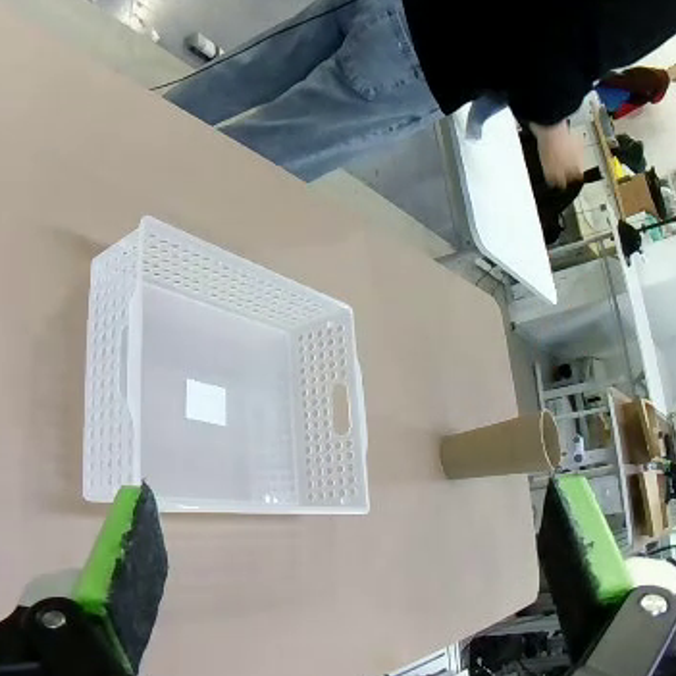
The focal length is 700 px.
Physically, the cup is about 17.1 centimetres in length.
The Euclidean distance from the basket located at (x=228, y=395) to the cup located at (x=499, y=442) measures 44.7 centimetres.
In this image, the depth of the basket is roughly 63.0 centimetres.
